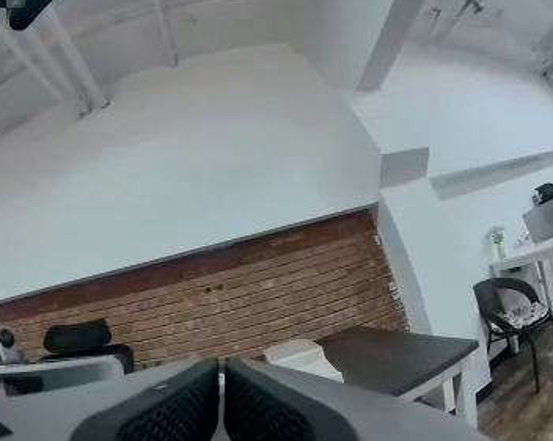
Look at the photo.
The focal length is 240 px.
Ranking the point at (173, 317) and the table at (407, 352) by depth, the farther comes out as the point at (173, 317).
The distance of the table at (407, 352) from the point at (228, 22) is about 249 cm.
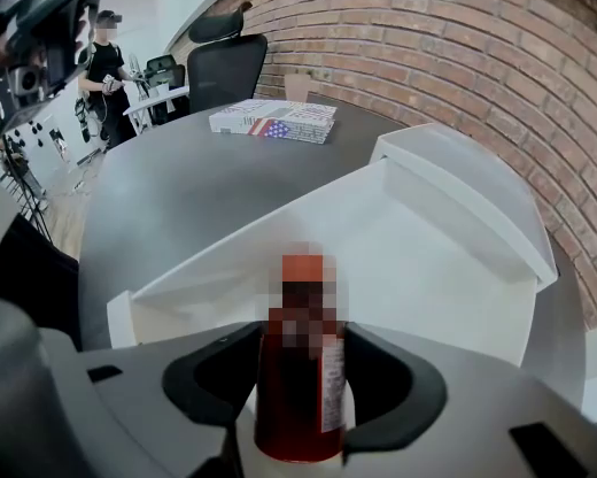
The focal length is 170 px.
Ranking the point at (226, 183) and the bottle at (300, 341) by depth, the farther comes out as the point at (226, 183).
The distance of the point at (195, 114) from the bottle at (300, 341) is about 70 cm.
